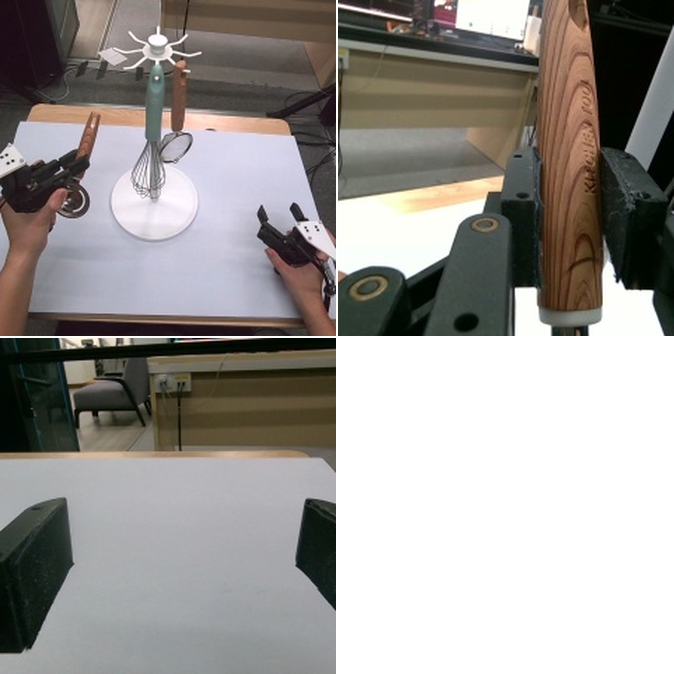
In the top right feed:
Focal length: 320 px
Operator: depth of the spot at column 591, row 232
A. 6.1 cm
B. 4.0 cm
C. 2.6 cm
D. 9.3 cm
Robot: D. 9.3 cm
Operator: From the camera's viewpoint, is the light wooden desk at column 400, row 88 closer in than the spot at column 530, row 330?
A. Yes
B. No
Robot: B. No
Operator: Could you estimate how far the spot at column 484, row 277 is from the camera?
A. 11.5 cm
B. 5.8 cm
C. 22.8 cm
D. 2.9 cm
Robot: B. 5.8 cm
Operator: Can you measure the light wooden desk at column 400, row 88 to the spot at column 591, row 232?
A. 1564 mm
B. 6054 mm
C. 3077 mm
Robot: A. 1564 mm
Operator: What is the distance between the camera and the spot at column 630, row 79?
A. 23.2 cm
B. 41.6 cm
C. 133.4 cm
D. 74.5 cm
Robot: C. 133.4 cm
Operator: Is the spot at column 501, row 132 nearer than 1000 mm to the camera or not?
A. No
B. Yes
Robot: A. No
